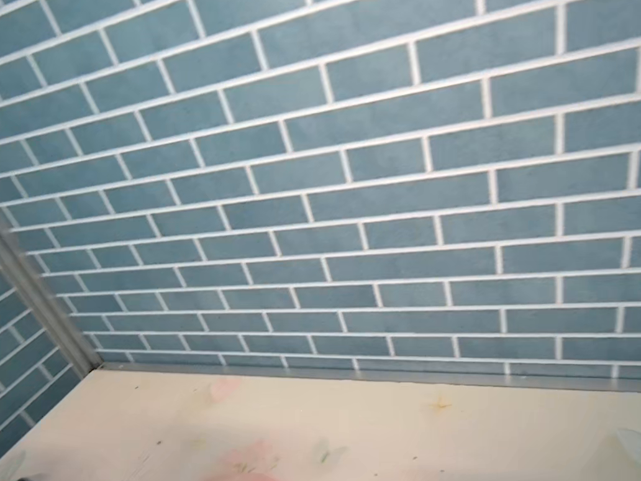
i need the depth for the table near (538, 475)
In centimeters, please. Maybe 38 centimeters.
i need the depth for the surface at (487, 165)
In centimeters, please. 42 centimeters.
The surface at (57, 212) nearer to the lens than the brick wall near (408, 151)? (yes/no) no
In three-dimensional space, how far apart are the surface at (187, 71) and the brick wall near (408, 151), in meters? About 0.26 meters apart.
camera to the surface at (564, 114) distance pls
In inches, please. 15 inches from the camera.
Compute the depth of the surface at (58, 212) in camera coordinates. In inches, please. Depth: 27 inches.
